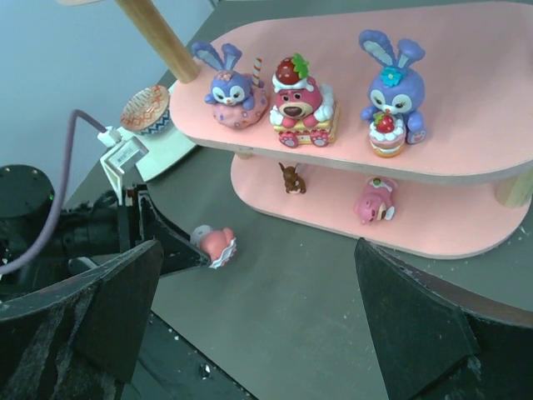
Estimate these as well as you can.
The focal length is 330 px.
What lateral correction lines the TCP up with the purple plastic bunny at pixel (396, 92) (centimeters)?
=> Right 8.9 cm
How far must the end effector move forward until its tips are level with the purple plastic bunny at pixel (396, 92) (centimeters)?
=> 11.1 cm
